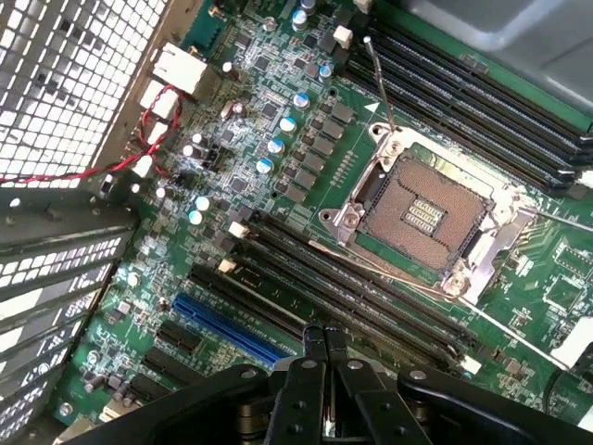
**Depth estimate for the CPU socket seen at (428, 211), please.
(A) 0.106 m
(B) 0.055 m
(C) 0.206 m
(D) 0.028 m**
(C)

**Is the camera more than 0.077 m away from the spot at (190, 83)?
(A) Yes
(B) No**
(A)

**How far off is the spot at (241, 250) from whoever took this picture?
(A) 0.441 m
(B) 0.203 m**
(B)

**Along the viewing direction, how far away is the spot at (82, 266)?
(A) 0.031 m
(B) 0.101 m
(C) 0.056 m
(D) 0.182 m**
(D)

